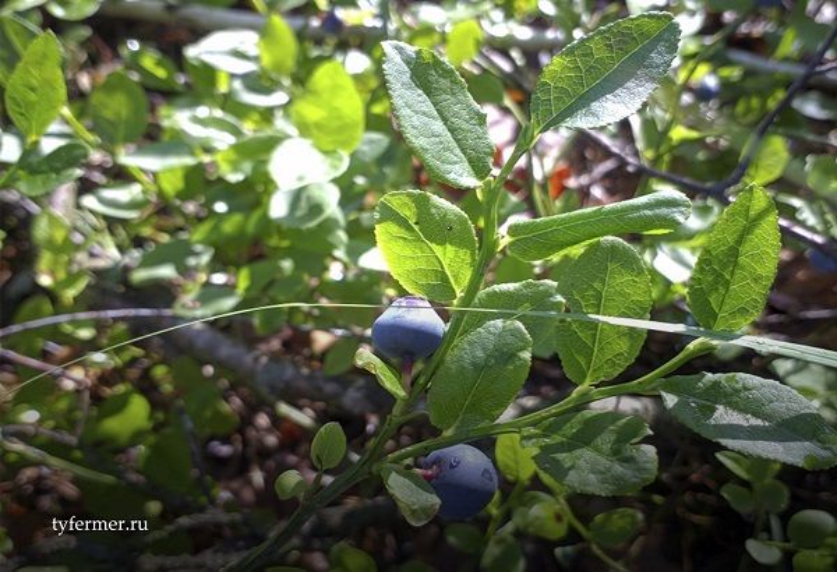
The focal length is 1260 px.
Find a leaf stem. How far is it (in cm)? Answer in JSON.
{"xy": [560, 408], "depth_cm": 14.1}
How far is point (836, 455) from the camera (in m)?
0.131
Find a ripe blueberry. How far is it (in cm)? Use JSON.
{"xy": [461, 480], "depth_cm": 14.2}
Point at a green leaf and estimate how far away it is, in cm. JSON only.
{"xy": [597, 223], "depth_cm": 13.3}
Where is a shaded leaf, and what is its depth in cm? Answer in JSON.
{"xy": [480, 375], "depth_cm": 13.6}
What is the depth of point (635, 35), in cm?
13.8
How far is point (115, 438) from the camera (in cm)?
21.1
